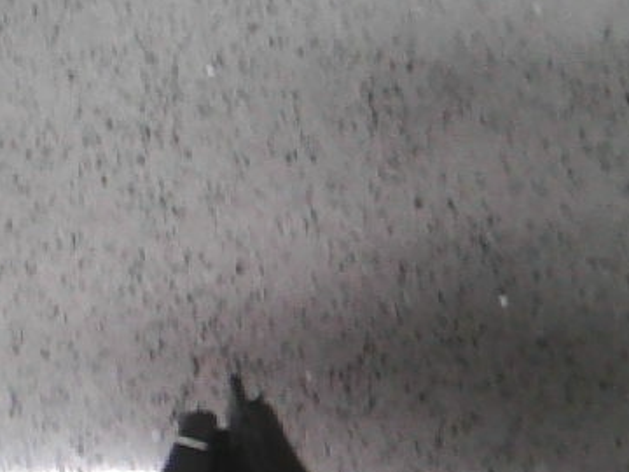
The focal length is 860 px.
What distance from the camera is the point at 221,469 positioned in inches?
3.73

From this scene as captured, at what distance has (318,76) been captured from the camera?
25.8 centimetres

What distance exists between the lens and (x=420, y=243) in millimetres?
254

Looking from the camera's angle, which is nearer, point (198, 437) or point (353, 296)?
point (198, 437)

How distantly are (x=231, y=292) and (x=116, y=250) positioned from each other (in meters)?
0.036

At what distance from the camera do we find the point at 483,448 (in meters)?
0.248

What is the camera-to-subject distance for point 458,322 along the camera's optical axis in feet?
0.825

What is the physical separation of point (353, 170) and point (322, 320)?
1.77 inches

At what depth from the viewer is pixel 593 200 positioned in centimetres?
25.7

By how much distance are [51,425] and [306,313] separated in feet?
0.265

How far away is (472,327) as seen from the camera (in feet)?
0.825

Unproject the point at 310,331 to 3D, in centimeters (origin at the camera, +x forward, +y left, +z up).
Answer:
(24.9, 0.1, -2.7)

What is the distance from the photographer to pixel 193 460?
0.315ft

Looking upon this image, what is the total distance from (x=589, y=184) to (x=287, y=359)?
0.100 meters

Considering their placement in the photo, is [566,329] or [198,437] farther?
[566,329]

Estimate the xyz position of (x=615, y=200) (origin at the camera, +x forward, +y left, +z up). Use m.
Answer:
(0.258, -0.085, 0.010)

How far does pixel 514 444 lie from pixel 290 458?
164 mm

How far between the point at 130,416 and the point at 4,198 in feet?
0.246

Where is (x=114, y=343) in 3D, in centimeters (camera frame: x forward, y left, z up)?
(24.6, 5.8, -3.1)

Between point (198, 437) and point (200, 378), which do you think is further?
point (200, 378)

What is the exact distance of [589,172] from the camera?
0.847 feet
